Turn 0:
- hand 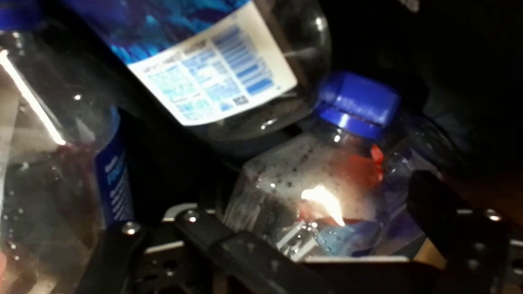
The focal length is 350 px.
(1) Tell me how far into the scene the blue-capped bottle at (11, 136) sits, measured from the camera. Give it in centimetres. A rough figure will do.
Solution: That's 10 centimeters.
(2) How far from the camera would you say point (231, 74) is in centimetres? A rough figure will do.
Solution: Around 12 centimeters.
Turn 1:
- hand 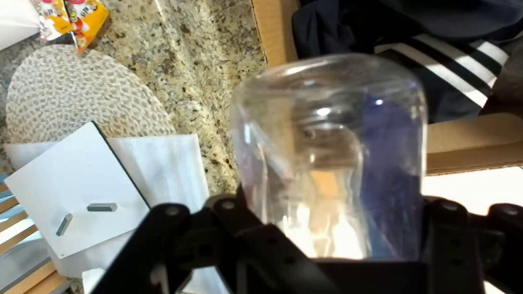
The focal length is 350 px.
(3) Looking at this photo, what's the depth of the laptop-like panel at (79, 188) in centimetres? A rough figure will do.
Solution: Estimated at 64 centimeters.
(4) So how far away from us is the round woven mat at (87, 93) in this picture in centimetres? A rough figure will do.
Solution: About 57 centimeters.
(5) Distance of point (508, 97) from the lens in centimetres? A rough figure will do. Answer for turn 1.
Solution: The camera is 40 centimeters from point (508, 97).
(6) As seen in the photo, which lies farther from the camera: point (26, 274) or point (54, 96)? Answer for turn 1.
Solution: I think point (26, 274).
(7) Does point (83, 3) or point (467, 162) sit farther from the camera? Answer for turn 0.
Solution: Point (467, 162).
